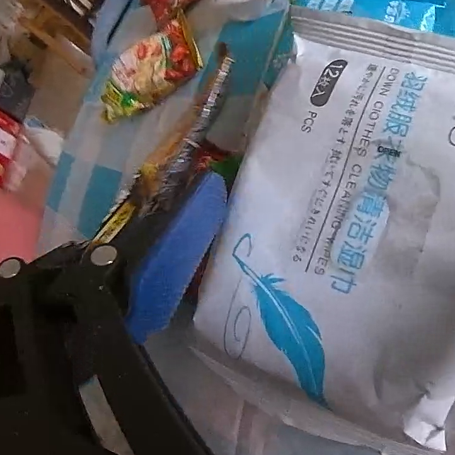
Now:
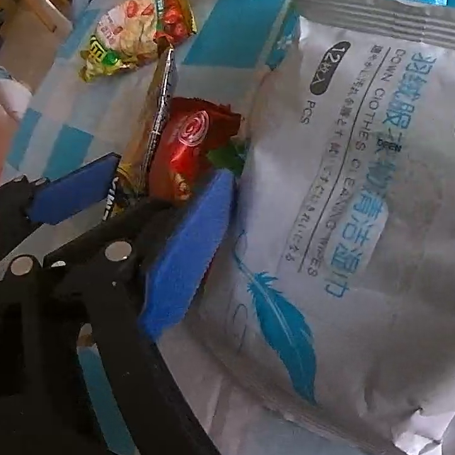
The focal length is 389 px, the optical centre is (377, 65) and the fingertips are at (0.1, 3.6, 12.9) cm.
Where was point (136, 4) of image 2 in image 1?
[145, 46]
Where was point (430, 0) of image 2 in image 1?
[419, 19]
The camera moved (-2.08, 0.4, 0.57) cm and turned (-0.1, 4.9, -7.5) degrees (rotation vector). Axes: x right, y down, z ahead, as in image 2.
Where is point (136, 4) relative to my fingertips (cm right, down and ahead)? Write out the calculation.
Same point in image 1: (145, 46)
Lens distortion: too large to triangulate
Estimated depth ≈ 21.0 cm
Right of the camera ≈ -15.3 cm
Down from the camera ≈ -3.9 cm
From the fingertips = (right, down, depth) − fingertips = (-15.3, -3.9, 21.0) − (0.1, 3.6, 12.9) = (-15.4, -7.5, 8.1) cm
If I closed now, would that point be between the fingertips? no
